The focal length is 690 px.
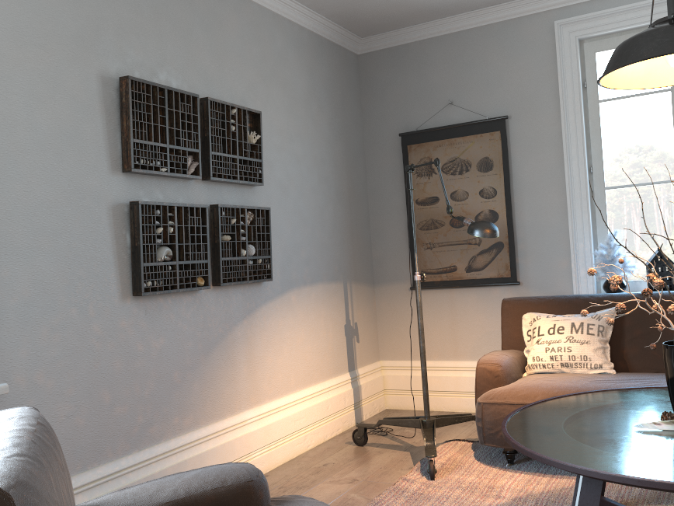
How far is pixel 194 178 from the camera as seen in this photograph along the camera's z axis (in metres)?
3.35

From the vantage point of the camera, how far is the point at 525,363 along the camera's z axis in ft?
12.8

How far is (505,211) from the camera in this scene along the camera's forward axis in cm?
464

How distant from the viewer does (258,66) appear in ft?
13.1

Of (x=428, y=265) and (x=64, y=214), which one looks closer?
(x=64, y=214)

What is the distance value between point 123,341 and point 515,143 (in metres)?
2.93

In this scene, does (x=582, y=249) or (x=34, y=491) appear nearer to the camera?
(x=34, y=491)

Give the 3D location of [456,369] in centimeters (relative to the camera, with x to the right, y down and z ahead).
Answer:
(84, 82, 485)

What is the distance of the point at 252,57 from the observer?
156 inches

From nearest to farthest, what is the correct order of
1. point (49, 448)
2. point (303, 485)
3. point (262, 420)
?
point (49, 448), point (303, 485), point (262, 420)

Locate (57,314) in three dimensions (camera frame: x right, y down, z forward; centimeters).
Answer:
(-109, 24, 266)

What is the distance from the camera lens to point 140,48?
317 centimetres

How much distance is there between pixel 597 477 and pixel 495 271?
2.88 meters

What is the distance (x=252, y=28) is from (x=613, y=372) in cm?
274

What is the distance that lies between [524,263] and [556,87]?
116 centimetres

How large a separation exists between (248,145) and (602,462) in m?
2.48

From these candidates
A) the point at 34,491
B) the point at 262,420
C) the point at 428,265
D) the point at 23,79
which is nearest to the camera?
the point at 34,491

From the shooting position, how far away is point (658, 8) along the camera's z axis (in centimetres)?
420

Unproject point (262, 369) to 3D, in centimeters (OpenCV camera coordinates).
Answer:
(-42, 65, 383)

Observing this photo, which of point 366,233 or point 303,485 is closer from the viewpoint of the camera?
point 303,485

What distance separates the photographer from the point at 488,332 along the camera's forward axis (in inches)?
187

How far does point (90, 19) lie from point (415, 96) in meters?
2.61

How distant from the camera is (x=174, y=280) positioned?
319 centimetres
